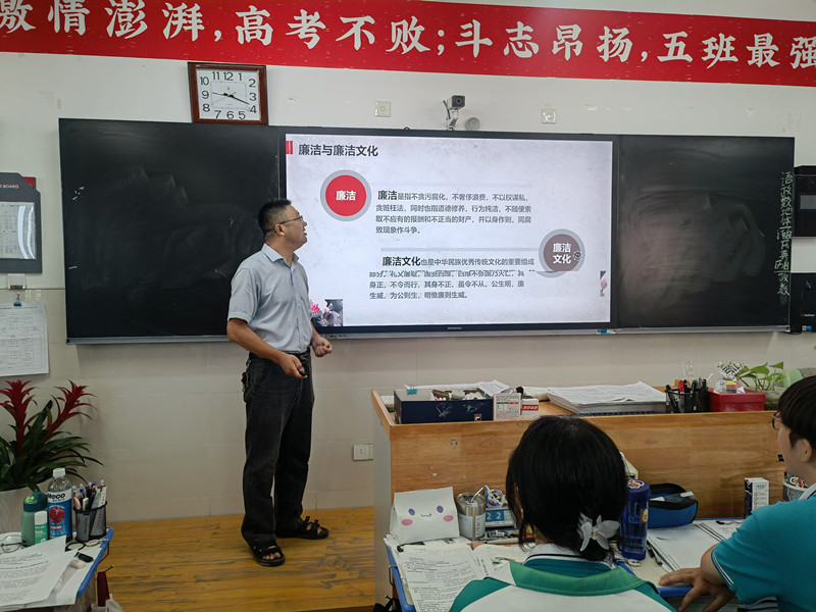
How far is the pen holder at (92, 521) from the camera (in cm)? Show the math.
Edges: (106, 505), (75, 540)
Physical size ≈ 14.3 cm
Size in the image = sqrt((106 - 75)^2 + (540 - 505)^2) = 47 px
Focal length ≈ 610 px
Distance from the camera = focal length * physical size / size in the image = 610 * 14.3 / 47 = 185.6 cm
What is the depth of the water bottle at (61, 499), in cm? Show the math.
Edges: (59, 467), (60, 536)
Physical size ≈ 20.4 cm
Size in the image = sqrt((60 - 59)^2 + (536 - 467)^2) = 69 px
Distance from the camera = focal length * physical size / size in the image = 610 * 20.4 / 69 = 180.3 cm
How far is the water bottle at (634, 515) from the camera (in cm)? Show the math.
Edges: (637, 479), (631, 561)
Physical size ≈ 23.0 cm
Size in the image = sqrt((637 - 631)^2 + (561 - 479)^2) = 82 px
Distance from the camera = focal length * physical size / size in the image = 610 * 23.0 / 82 = 171.1 cm
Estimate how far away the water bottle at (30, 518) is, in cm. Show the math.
Edges: (34, 490), (34, 544)
Physical size ≈ 16.2 cm
Size in the image = 544 - 490 = 54 px
Distance from the camera = focal length * physical size / size in the image = 610 * 16.2 / 54 = 183.0 cm
